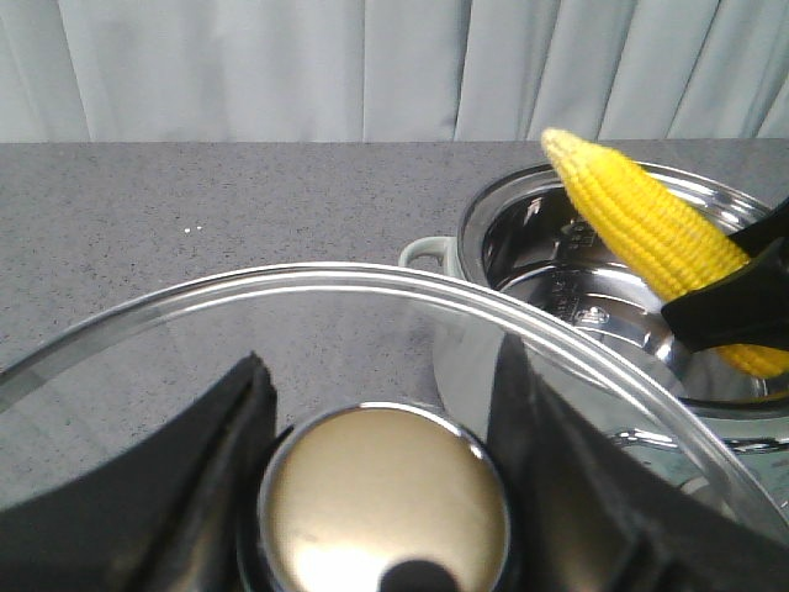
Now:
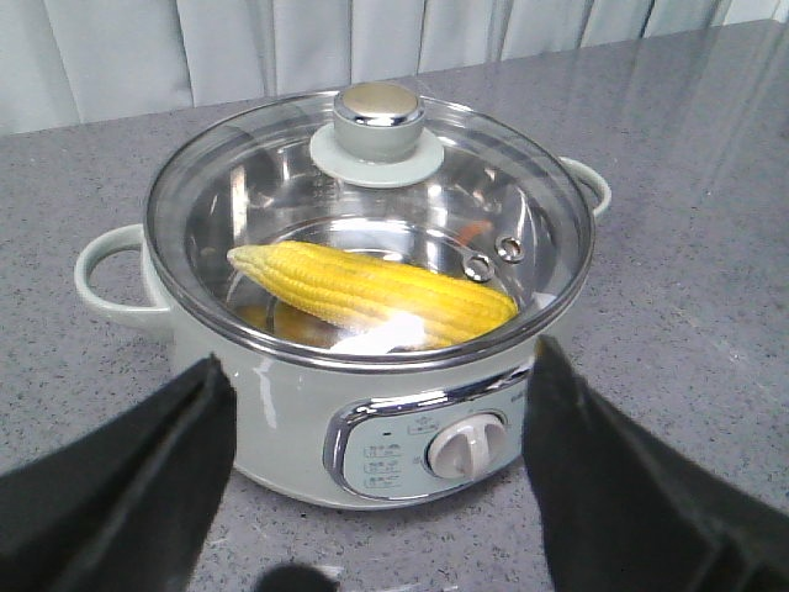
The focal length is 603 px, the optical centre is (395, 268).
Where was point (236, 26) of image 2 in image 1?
[509, 76]
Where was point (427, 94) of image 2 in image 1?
[671, 161]
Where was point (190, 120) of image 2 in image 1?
[450, 152]
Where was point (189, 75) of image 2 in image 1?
[457, 113]
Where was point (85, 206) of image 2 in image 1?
[362, 211]
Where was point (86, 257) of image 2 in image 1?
[409, 255]
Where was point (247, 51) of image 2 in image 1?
[512, 98]
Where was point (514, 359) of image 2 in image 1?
[786, 427]
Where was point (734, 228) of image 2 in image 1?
out of view
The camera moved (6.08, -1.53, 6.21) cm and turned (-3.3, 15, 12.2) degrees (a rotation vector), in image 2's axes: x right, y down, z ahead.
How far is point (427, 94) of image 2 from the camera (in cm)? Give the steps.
In image 1: (671, 161)
Lens distortion: small
Corrected for the turn = (671, 161) rotated by (3.3, -15, -12.2) degrees = (471, 97)
Shift in x = 471 - 427 = 44 px
Pixels from centre = 471 - 395 = 76 px
Depth = (focal length · move right - pixels from centre · move ahead) / shift = (603 · 6.08 - 76 · 6.21) / 44 = (3666.24 - 471.96) / 44 = 3194.28 / 44 = 72.6 cm
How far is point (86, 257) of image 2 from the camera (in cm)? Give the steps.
In image 1: (409, 255)
Lens distortion: small
Corrected for the turn = (409, 255) rotated by (3.3, -15, -12.2) degrees = (242, 234)
Shift in x = 242 - 86 = 156 px
Pixels from centre = 242 - 395 = -153 px
Depth = (focal length · move right - pixels from centre · move ahead) / shift = (603 · 6.08 - (-153) · 6.21) / 156 = (3666.24 - (-950.13)) / 156 = 4616.37 / 156 = 29.6 cm
